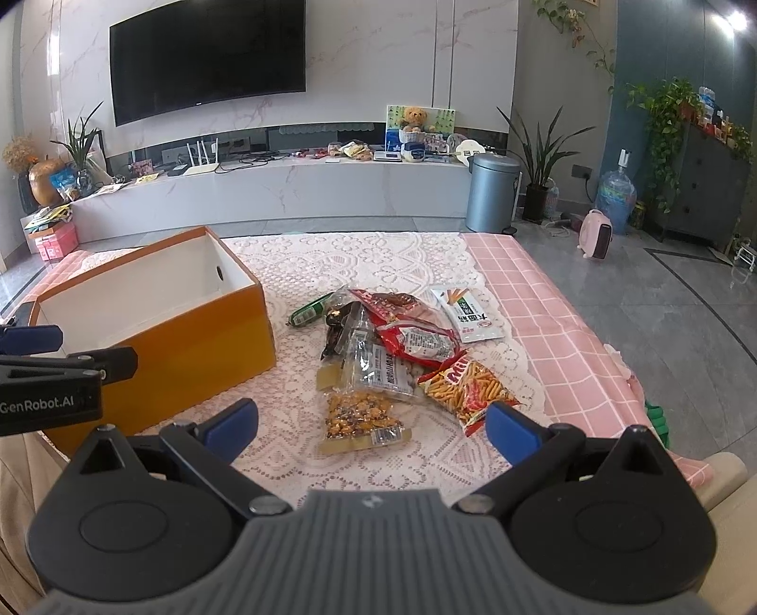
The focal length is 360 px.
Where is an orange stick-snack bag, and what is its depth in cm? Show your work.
Position in the image: (469, 383)
Edges: (448, 410), (491, 371)
Span in pixels = sqrt((491 - 448)**2 + (410 - 371)**2) = 58 px
Actual span ~ 5.9 cm
Depth = focal length * actual span / span in pixels = 360 * 5.9 / 58 = 36.6 cm
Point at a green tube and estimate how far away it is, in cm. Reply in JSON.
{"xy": [310, 310], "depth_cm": 46.5}
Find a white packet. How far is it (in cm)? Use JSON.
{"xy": [469, 312], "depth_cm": 47.9}
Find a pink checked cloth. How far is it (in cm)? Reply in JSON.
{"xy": [544, 307], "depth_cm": 51.2}
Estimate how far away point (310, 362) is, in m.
0.416
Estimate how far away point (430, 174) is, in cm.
168.3
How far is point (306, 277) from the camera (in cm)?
56.5
